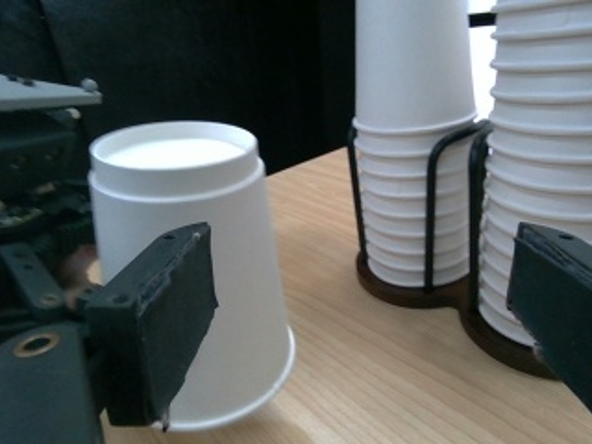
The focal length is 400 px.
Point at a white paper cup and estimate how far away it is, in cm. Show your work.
Location: (413, 67)
Edges: (356, 64), (470, 64)
Apparent size = 470 - 356 = 114 px
Physical size: about 7.3 cm
Depth = focal length * physical size / apparent size = 400 * 7.3 / 114 = 25.6 cm
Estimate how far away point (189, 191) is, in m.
0.158
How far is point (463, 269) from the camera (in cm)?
30.7
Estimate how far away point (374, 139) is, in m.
0.270
